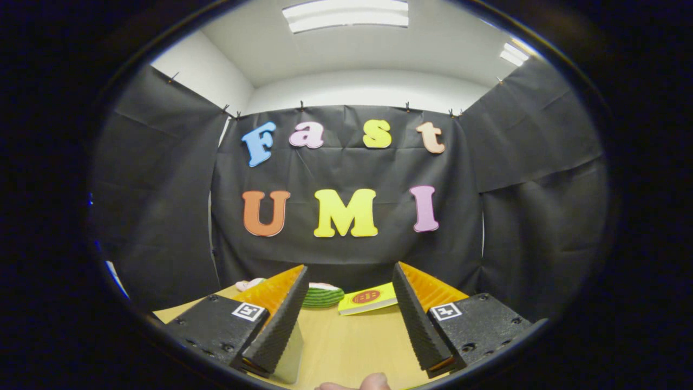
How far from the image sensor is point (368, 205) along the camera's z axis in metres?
0.96

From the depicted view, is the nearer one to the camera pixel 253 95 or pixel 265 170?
pixel 265 170

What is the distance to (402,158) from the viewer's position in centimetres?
101.0

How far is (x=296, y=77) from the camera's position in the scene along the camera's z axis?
1316mm

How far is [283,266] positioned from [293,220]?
312 millimetres

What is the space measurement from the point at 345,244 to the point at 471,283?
96.1 centimetres

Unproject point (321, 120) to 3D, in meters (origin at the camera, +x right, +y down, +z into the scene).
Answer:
(-0.202, -0.599, 1.075)

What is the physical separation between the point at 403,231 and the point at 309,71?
188.1 centimetres

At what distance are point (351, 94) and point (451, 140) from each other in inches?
34.86

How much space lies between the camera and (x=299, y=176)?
3.223 feet

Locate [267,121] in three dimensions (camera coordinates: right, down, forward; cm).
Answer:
(-61.4, -63.5, 106.0)

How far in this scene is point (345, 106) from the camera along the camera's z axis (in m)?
1.09

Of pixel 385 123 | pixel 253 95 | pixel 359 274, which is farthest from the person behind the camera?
pixel 253 95

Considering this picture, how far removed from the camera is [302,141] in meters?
1.02

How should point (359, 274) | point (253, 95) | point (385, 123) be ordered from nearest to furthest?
point (359, 274)
point (385, 123)
point (253, 95)

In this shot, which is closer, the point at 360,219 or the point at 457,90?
the point at 360,219

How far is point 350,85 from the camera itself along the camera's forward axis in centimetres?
123.2

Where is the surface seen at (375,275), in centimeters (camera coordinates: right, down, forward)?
(13.2, 49.4, 86.2)

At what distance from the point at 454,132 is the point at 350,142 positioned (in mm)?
795

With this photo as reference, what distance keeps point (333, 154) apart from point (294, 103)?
737mm

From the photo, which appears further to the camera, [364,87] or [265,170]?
[364,87]

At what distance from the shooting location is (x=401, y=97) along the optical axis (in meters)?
1.18

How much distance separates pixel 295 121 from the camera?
3.521ft
